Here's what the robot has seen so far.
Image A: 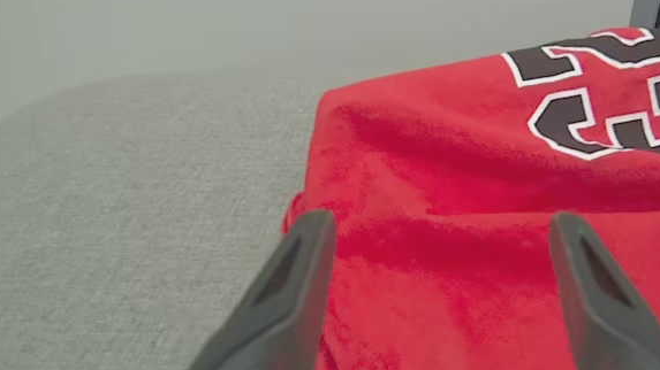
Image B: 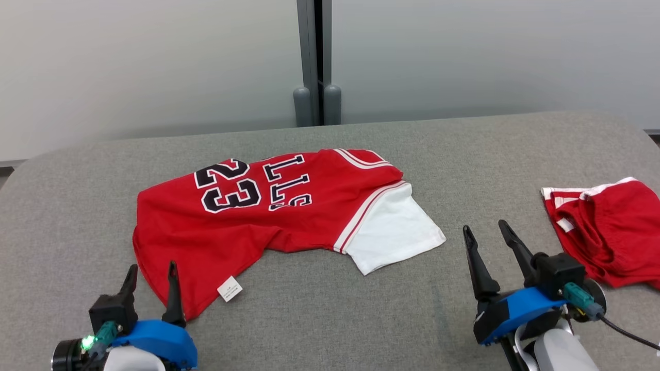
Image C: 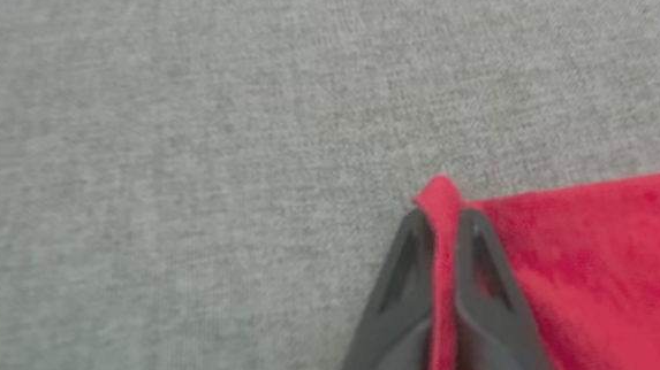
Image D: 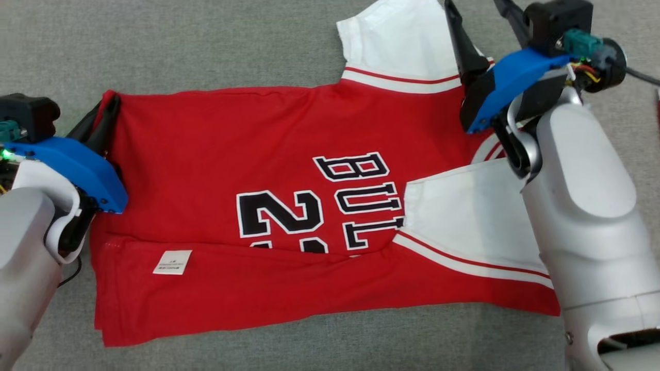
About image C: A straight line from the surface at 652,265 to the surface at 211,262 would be 2.9 inches long.
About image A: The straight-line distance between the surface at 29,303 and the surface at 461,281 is 6.6 inches.
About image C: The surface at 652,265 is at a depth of 3.4 inches.
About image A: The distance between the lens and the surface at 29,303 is 9.7 inches.
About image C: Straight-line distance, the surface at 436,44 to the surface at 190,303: 2.8 inches.
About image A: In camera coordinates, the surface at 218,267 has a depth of 9.5 inches.
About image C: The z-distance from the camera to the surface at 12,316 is 4.0 inches.
